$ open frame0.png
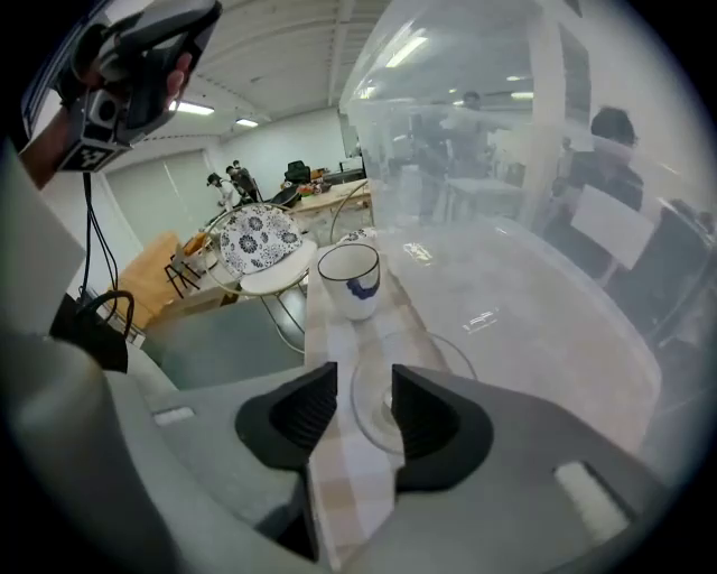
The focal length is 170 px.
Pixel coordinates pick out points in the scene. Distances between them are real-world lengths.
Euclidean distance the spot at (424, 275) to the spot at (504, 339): 0.177 meters
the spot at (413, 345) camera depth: 0.218 meters
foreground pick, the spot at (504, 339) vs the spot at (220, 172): the spot at (504, 339)
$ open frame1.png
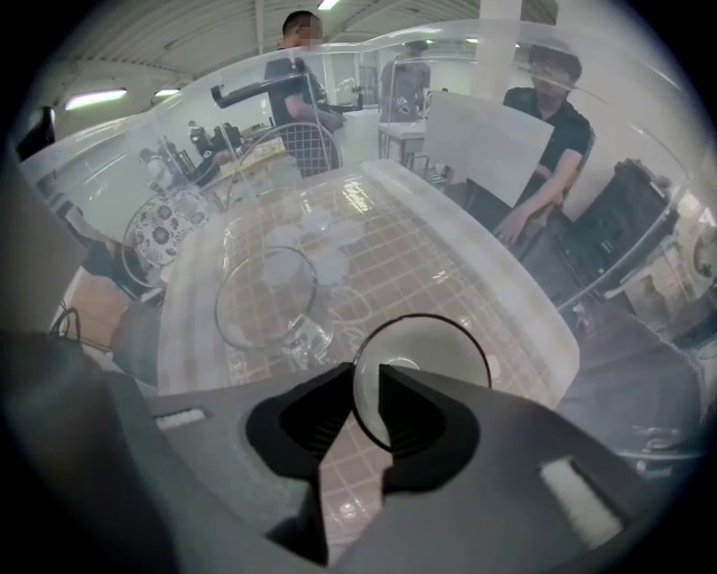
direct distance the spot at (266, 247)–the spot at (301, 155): 0.235 meters
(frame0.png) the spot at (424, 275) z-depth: 0.316 meters
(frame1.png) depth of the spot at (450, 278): 0.236 meters
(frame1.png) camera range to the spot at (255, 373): 0.177 meters
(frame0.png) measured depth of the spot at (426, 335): 0.226 meters
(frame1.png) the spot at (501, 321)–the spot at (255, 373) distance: 0.337 meters
